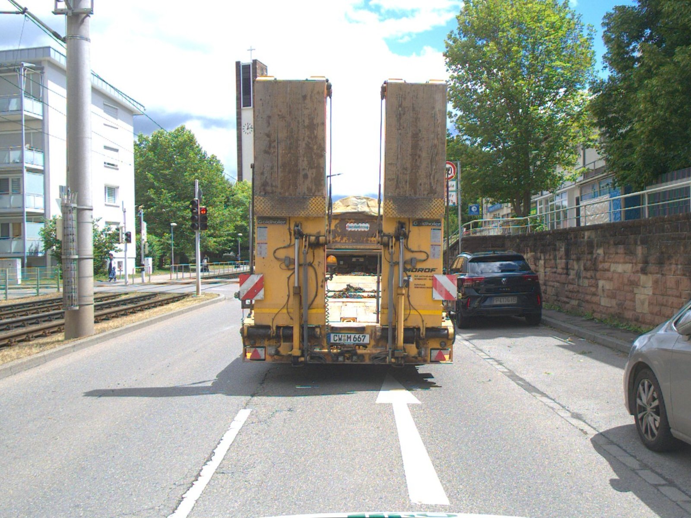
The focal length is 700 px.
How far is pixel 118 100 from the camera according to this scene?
51951 millimetres

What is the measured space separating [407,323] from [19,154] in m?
41.3

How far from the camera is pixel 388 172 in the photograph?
8092 millimetres

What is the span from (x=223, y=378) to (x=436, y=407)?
107 inches

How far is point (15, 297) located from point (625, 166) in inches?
848

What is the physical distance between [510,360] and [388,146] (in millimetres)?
4055

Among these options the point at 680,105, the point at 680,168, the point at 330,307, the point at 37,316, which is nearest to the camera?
the point at 330,307

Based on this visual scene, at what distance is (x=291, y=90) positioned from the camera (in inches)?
317

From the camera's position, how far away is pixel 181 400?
7.51m

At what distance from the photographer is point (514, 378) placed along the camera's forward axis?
347 inches

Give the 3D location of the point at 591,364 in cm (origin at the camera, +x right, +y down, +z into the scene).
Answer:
(339, 138, 952)

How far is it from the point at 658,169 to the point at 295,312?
12.6 metres

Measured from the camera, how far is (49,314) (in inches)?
861

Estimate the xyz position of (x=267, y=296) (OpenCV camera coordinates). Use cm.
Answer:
(-92, 43, 833)

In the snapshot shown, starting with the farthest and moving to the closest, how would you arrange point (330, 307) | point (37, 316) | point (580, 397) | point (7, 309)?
point (7, 309), point (37, 316), point (330, 307), point (580, 397)

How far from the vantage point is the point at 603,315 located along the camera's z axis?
13.6 meters

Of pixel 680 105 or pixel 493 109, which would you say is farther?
pixel 493 109

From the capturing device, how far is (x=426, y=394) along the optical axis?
785 cm

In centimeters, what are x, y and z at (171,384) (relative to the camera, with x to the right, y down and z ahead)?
(-208, 143, 843)

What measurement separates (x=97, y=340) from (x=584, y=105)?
1820cm

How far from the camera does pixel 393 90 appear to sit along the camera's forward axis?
26.7ft

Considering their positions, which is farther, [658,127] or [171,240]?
[171,240]
